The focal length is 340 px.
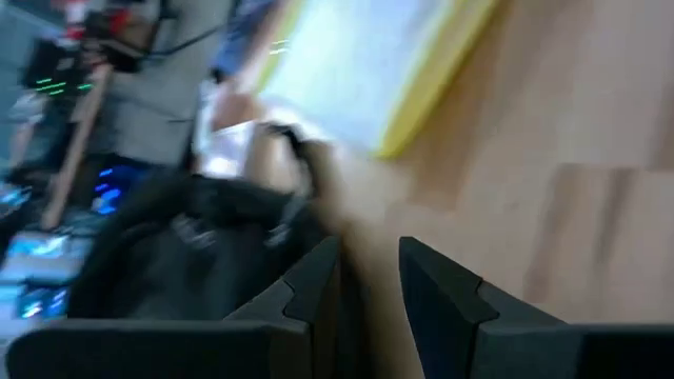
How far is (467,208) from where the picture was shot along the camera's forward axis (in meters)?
0.188

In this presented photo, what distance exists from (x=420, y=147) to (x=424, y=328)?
154 mm

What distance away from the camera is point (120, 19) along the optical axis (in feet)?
11.513

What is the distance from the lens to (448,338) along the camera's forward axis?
70 millimetres

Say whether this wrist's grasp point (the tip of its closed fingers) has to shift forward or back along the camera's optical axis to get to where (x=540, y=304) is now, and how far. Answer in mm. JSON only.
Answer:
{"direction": "forward", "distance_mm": 43}

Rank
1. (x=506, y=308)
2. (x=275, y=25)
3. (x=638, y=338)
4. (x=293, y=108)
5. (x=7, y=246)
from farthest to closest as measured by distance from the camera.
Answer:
(x=7, y=246) > (x=275, y=25) > (x=293, y=108) > (x=506, y=308) > (x=638, y=338)

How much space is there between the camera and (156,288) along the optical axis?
0.361 meters

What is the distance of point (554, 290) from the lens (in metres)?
0.150

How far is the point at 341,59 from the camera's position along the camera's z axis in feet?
0.994

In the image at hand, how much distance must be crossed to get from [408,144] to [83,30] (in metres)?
4.383

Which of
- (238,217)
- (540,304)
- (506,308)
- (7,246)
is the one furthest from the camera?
(7,246)

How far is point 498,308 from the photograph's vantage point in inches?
2.46

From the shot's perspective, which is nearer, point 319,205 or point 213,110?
point 319,205

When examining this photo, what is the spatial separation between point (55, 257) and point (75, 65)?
71.74 inches

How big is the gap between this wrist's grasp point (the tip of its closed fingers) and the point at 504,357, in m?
0.060

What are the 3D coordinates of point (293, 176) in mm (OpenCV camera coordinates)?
(-41, -14, 305)

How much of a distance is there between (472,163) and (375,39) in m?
0.145

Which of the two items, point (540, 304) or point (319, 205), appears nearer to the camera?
point (540, 304)

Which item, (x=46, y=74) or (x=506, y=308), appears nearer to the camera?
(x=506, y=308)

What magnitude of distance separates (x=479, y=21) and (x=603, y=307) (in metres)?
0.171

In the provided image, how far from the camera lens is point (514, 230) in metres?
0.168

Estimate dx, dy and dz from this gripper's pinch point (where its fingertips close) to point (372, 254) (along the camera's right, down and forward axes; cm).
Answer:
(1.2, 2.2, 11.6)

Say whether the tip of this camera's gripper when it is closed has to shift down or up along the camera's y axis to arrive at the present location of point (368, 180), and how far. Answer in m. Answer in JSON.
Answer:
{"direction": "up", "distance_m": 0.028}

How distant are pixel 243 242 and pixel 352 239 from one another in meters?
0.075

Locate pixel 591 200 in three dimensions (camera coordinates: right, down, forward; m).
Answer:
(0.111, 0.004, 0.149)

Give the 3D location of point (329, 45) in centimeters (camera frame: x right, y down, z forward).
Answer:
(-1.0, -13.9, 32.2)

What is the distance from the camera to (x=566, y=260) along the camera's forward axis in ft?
0.492
